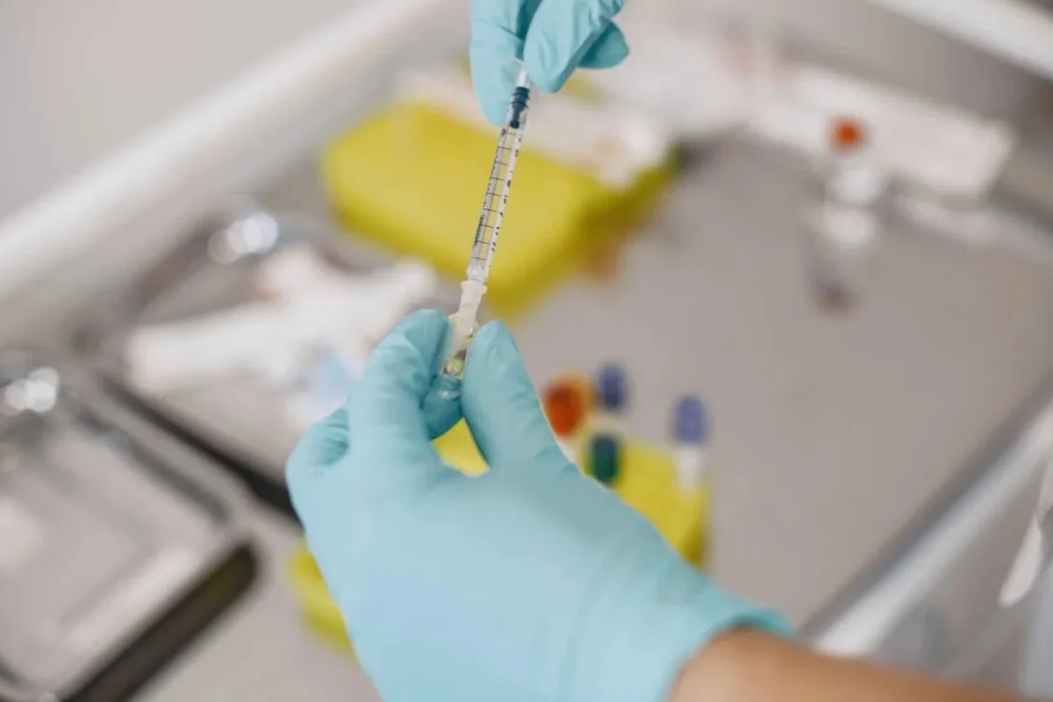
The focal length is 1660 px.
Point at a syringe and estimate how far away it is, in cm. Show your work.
Position in the image: (483, 247)
Edges: (447, 397), (523, 69)
Apparent span = sqrt((523 - 447)^2 + (397 - 69)^2) = 337 px
Actual span: about 10.5 cm
Distance from the camera = focal length * actual span / apparent span = 1660 * 10.5 / 337 = 51.7 cm
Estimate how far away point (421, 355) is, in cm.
49.9
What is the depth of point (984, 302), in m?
0.72
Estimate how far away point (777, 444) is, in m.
0.67
